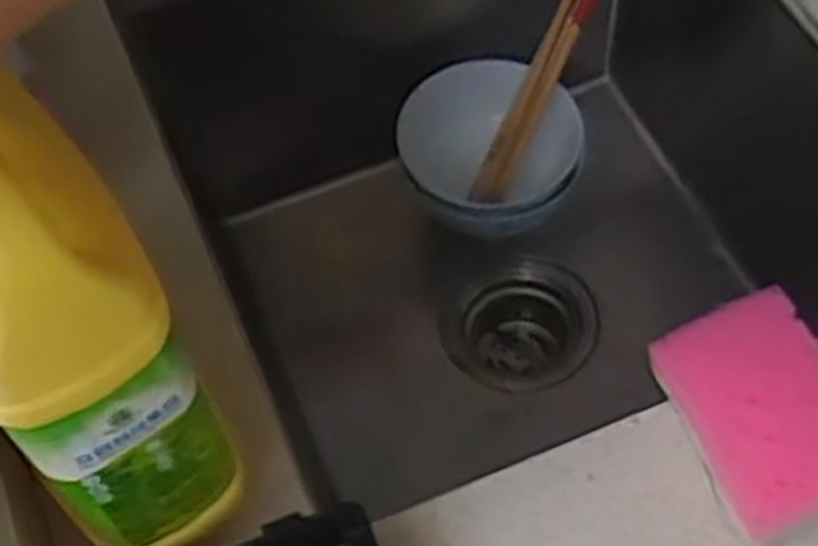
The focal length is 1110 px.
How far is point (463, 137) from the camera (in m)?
0.756
